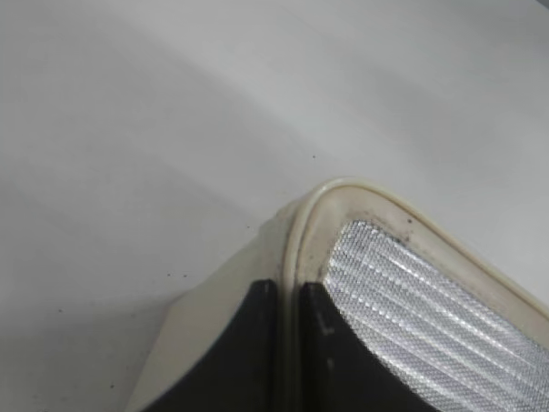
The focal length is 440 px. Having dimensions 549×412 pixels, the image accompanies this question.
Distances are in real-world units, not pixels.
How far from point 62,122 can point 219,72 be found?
94 millimetres

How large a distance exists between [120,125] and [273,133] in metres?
0.09

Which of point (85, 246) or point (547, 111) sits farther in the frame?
point (547, 111)

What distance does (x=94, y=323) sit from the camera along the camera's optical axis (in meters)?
0.21

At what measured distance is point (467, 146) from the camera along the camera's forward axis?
0.33m

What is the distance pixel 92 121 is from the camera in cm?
23.8

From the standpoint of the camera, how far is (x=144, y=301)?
225 mm

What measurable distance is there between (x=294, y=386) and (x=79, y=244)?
16.1cm

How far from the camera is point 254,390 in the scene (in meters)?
0.07

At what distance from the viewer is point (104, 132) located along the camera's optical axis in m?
0.24

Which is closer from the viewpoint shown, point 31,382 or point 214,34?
point 31,382

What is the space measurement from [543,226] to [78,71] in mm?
336

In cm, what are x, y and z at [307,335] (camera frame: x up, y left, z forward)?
(-2.6, -0.7, 9.2)

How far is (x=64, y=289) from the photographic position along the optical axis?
8.40 inches

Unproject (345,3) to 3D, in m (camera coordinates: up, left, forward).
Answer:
(0.149, -0.052, 0.325)

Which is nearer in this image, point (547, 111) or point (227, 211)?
point (227, 211)

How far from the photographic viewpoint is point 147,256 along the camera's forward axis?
0.23m
